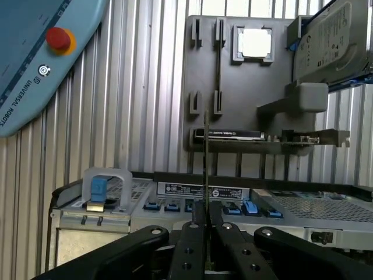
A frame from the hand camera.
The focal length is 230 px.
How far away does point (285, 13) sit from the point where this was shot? 37.1 cm
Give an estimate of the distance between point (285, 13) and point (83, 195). 40.0 cm
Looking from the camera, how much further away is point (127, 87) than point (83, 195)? 14.2 cm
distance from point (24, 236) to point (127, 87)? 29.3 cm
